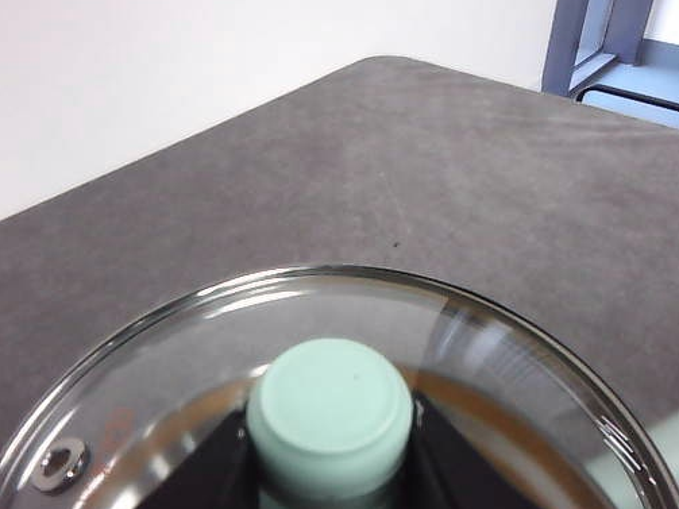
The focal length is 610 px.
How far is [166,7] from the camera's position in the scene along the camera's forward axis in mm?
580

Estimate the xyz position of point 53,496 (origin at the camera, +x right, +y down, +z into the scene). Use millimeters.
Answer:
(-65, 55, 138)

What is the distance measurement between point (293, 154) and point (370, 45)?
0.291 metres

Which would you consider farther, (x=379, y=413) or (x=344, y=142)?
(x=344, y=142)

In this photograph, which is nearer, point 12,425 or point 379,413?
point 379,413

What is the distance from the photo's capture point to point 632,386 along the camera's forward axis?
1.273 ft

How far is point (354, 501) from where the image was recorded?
0.316 ft

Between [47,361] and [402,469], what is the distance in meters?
0.366

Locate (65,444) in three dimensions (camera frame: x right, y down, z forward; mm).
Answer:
(-66, 46, 146)

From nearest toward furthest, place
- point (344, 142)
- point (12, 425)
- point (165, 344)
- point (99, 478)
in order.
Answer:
point (99, 478) → point (165, 344) → point (12, 425) → point (344, 142)

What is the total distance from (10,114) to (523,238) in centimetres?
43.5

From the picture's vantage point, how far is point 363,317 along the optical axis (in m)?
0.176

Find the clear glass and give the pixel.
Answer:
(146, 403)

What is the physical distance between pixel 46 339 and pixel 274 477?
37.5 cm

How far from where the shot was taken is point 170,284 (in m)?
0.467

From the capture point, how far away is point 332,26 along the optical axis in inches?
30.26

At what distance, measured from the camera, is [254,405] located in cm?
10.2

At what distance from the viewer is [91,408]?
15.4 cm
